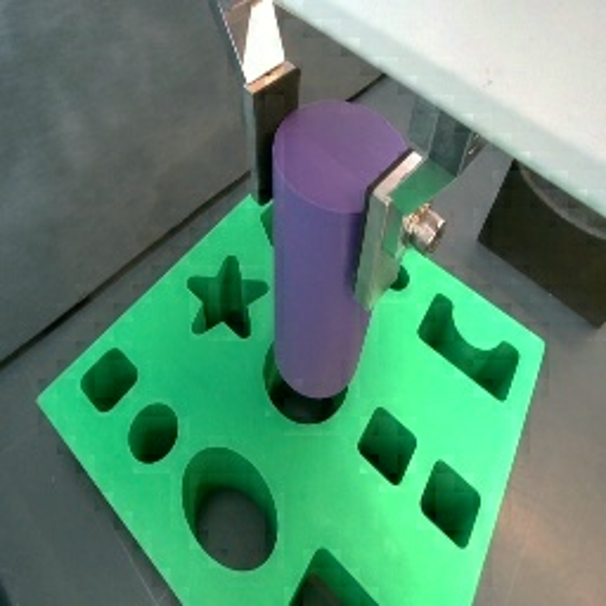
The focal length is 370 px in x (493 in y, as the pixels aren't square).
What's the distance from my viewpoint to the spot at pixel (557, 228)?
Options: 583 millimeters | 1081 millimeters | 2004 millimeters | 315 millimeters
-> 315 millimeters
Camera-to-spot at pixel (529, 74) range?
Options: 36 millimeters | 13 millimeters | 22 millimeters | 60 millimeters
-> 60 millimeters
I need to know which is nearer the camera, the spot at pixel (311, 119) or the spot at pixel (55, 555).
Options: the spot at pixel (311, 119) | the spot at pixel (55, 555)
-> the spot at pixel (311, 119)
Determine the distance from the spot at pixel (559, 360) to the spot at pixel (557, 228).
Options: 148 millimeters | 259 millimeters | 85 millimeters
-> 85 millimeters
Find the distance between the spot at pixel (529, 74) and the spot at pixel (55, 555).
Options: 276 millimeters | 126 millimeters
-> 276 millimeters
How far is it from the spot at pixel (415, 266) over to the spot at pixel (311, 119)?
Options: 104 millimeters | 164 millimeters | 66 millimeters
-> 164 millimeters
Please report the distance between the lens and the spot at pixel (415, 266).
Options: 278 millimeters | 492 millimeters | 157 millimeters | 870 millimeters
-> 278 millimeters
